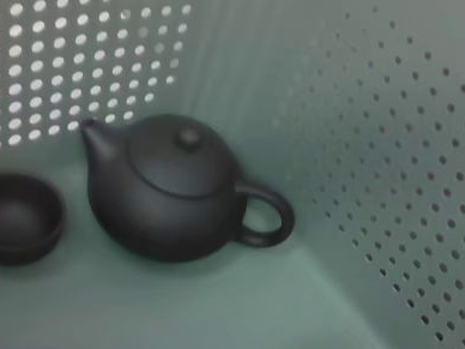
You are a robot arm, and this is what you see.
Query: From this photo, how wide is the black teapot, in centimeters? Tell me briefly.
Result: Around 8.2 cm across.
